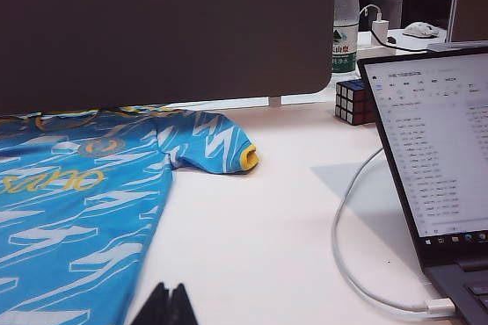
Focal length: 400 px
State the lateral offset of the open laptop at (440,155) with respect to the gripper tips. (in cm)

21.0 centimeters right.

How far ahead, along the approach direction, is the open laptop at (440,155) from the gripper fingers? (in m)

Approximately 0.246 meters.

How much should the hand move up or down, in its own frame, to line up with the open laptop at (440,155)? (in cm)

11.6 centimeters down.

